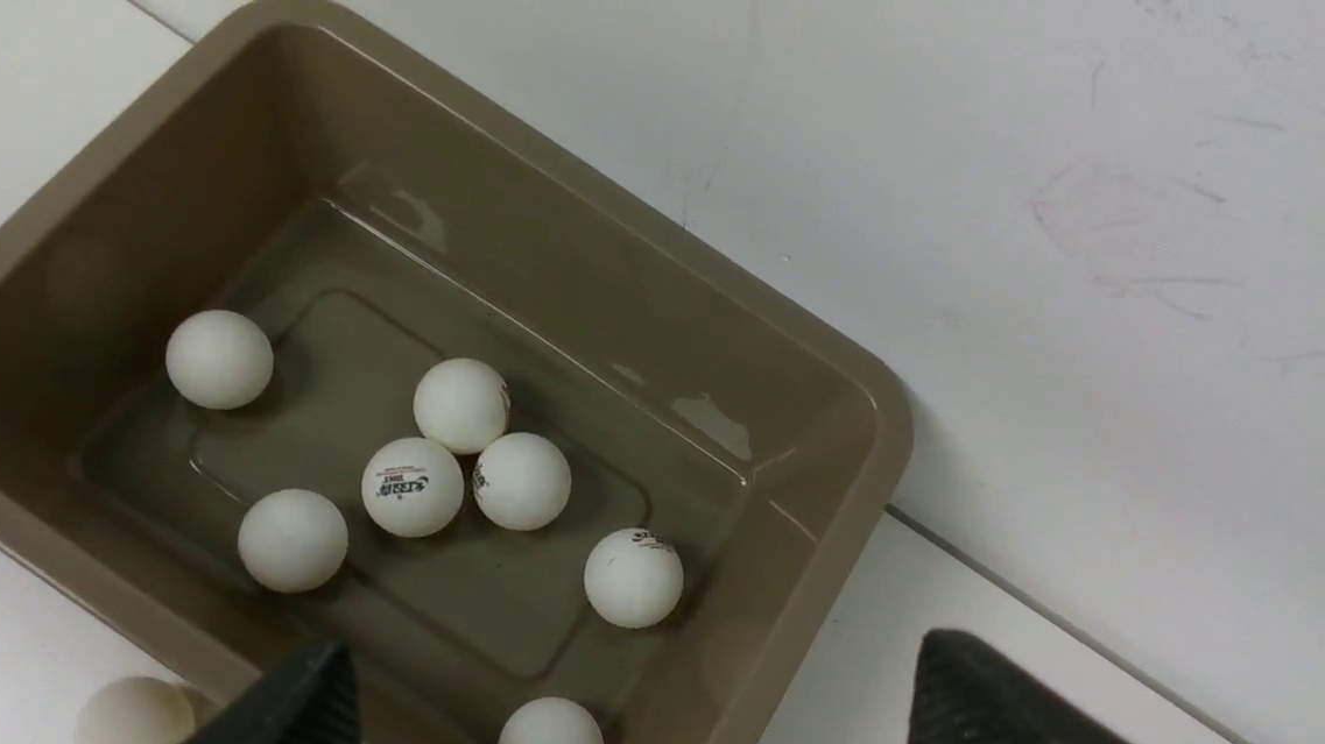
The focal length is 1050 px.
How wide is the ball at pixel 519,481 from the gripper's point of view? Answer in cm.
3.6 cm.
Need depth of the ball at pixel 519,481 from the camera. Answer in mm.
388 mm.
